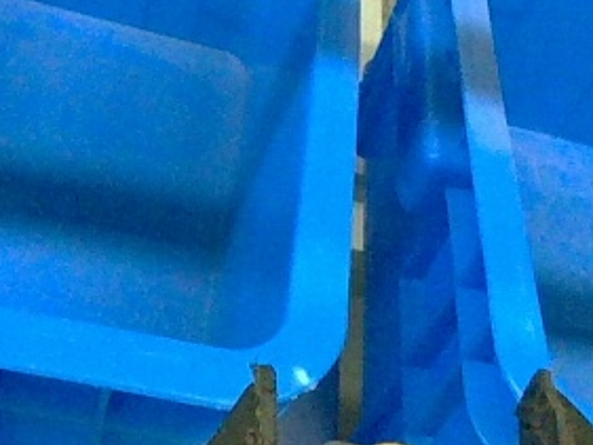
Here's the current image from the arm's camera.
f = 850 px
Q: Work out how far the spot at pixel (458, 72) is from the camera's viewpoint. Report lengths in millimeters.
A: 297 mm
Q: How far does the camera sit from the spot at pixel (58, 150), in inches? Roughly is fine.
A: 17 in
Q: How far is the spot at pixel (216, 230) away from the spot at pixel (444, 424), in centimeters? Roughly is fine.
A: 19 cm
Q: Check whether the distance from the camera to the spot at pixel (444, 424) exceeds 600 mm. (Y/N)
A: N
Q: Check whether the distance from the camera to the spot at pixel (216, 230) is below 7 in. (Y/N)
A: N
